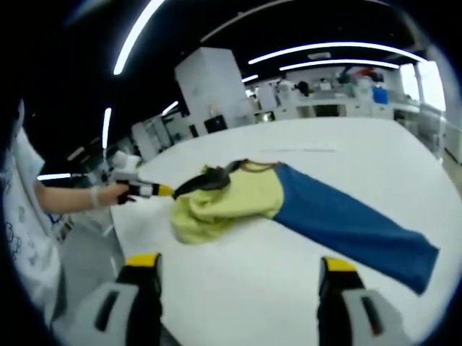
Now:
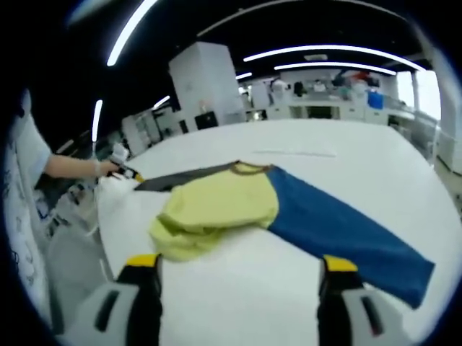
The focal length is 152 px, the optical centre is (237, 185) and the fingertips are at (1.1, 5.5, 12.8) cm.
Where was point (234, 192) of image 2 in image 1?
[244, 187]
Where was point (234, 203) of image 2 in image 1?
[242, 196]
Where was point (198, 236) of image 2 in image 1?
[209, 224]
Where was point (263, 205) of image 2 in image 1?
[270, 197]
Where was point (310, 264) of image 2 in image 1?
[312, 251]
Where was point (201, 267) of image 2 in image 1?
[211, 252]
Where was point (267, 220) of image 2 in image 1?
[272, 211]
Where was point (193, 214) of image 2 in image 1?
[205, 205]
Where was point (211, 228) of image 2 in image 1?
[221, 217]
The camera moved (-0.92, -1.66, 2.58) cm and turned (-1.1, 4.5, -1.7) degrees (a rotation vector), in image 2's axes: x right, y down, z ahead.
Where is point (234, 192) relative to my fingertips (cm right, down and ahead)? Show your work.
Match in image 1: (244, 187)
Lens distortion: small
Without the rotation = (244, 187) rotated by (1.1, -4.5, 1.7) degrees = (232, 184)
Disparity in y = 184 - 192 = -8 px, too small to triangulate
Depth: about 35.1 cm
Right of the camera = (x - centre x) * depth / focal length = (234 - 237) * 35.1 / 152 = -0.7 cm
Down from the camera = (y - centre y) * depth / focal length = (192 - 185) * 35.1 / 152 = 1.6 cm
Offset = (right, down, depth) - fingertips = (-0.7, 1.6, 35.1) - (1.1, 5.5, 12.8) = (-1.8, -3.9, 22.3) cm
Would closing now pinch that exact spot? no
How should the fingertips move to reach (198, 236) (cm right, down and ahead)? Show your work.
Match in image 1: (209, 224)
Lens distortion: too large to triangulate
Depth: about 24.1 cm
Right of the camera: about -6.6 cm
Down from the camera: about 8.5 cm
Offset = (right, down, depth) - fingertips = (-6.6, 8.5, 24.1) - (1.1, 5.5, 12.8) = (-7.7, 3.0, 11.3) cm
Would closing now pinch that exact spot? no
